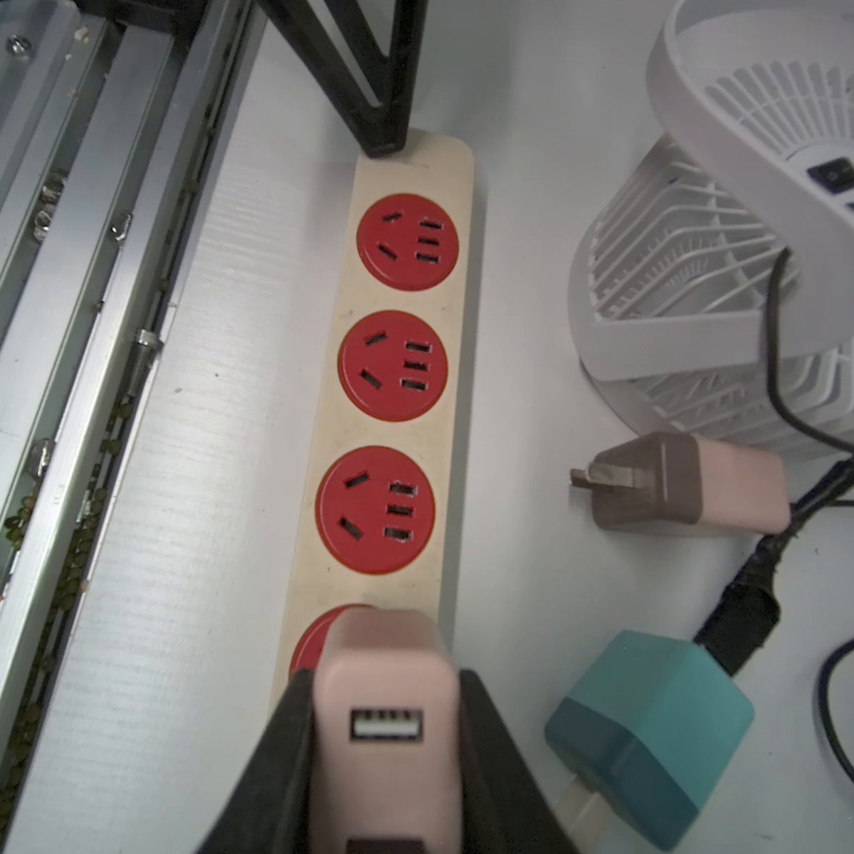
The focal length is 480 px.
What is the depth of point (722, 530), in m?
0.16
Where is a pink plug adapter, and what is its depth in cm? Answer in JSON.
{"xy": [388, 689], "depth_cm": 7.3}
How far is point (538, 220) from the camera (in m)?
0.21
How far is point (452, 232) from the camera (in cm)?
17.5
